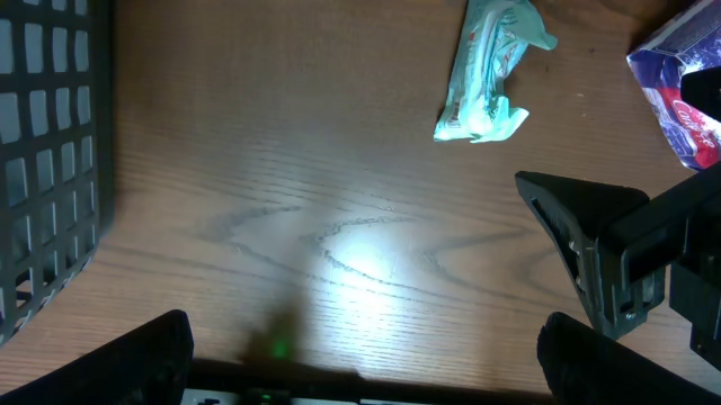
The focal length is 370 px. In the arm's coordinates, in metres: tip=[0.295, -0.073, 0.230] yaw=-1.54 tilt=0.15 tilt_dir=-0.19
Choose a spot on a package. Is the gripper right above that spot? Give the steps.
Package: at (504, 27)
Spot straight below the gripper: (353, 158)
Error right in the picture ≈ 0.101 m
Error up in the picture ≈ 0.102 m
Picture right, in the arm's axes = (cos(yaw), sin(yaw)) = (cos(-1.54), sin(-1.54)) = (0.031, -1.000)
Picture up, in the arm's axes = (-sin(yaw), cos(yaw)) = (1.000, 0.031)
Move = error right × picture right + error up × picture up = 0.101 × (0.031, -1.000) + 0.102 × (1.000, 0.031) = (0.105, -0.098) m
Goal = tip + move = (0.295, -0.073) + (0.105, -0.098) = (0.400, -0.171) m
Distance to move = √(0.105² + (-0.098)²) = 0.144 m
Lined up (within 0.02 m)? 0.144 ≥ 0.02, so no
